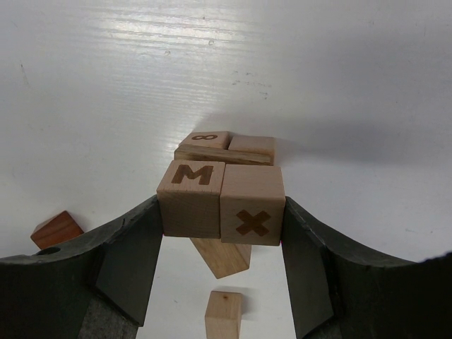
Were the two exactly the same model, which would appear tinier in this gripper's view, the small cube located at <223, 312> or the tan block located at <251, 198>?
1) the tan block 2) the small cube

2

If this photo were flipped upside down, would the small cube located at <223, 312> appear above the tan block located at <251, 198>?
1) yes 2) no

1

After turning the picture upside down, would the tan block located at <251, 198> end up nearer the top edge than the small cube located at <223, 312>?
1) no 2) yes

1

